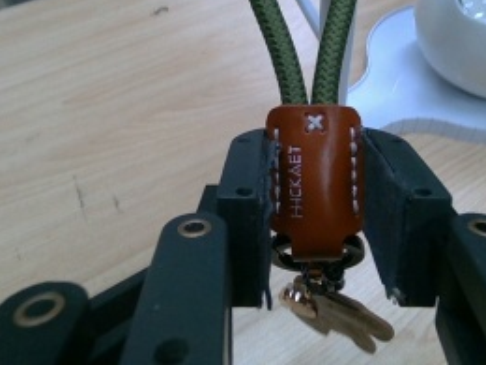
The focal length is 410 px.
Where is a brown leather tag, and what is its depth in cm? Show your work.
Location: (314, 133)
Endpoints: (313, 106), (320, 259)
Size in pixels = sqrt((320 - 313)^2 + (259 - 106)^2) = 153 px
True size: about 3.5 cm
Distance from the camera = focal length * true size / size in pixels = 410 * 3.5 / 153 = 9.4 cm
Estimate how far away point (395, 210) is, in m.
0.080
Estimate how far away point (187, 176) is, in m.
0.280
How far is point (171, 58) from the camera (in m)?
0.365
